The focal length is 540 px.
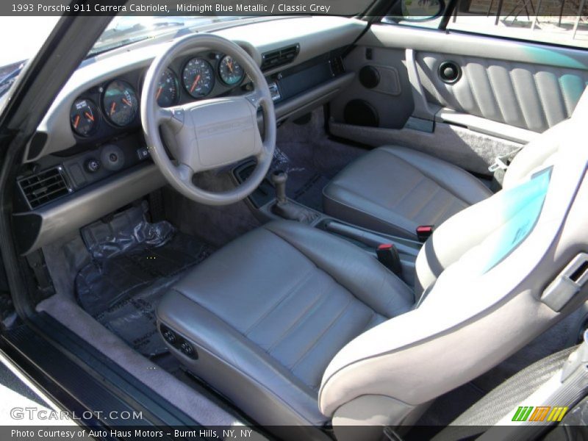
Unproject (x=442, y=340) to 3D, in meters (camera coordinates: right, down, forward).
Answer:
(0.24, 0.20, 0.88)

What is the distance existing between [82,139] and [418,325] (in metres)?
1.20

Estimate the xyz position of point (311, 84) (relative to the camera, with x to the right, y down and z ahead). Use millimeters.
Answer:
(88, -695, 2732)

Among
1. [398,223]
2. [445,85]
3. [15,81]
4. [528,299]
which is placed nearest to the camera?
[528,299]

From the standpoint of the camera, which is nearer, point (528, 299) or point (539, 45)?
point (528, 299)

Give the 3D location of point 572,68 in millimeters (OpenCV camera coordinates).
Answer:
(1144, -623, 2197)

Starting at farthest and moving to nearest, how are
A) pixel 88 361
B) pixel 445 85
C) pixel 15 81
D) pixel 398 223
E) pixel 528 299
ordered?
pixel 445 85 > pixel 398 223 > pixel 88 361 > pixel 15 81 > pixel 528 299

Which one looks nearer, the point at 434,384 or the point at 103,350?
the point at 434,384

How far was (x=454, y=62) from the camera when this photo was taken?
98.0 inches

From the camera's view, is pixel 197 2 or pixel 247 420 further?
pixel 197 2

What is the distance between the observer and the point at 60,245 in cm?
213

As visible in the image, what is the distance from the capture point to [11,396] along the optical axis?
5.20 ft

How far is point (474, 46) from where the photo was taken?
7.82ft

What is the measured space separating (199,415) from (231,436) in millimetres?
111

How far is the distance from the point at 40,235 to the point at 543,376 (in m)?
1.40

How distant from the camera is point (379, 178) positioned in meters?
2.34

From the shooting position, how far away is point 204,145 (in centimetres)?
168

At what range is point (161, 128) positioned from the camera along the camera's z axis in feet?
5.52

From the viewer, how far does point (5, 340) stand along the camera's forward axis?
163 cm

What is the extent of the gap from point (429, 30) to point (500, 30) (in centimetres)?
32

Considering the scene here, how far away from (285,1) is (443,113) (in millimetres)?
992

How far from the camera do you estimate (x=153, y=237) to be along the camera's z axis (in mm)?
2574

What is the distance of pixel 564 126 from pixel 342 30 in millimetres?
1380
